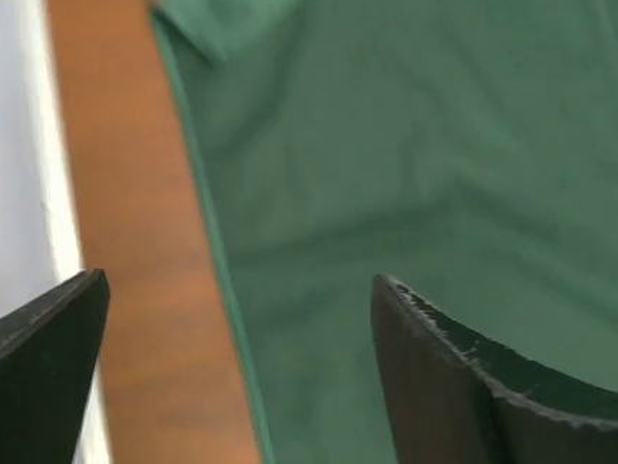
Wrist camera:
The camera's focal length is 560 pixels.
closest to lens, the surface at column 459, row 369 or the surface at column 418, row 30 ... The surface at column 459, row 369
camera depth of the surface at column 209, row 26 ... 30.3 centimetres
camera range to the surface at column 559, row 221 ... 30.5 centimetres
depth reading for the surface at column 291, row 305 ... 30.5 centimetres
